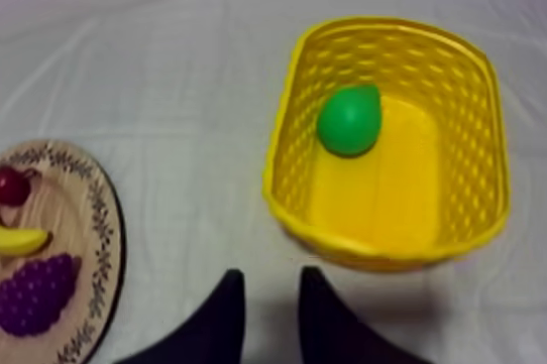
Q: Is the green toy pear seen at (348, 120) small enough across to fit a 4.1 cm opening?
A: No
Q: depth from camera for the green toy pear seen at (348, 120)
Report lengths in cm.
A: Roughly 35.5 cm.
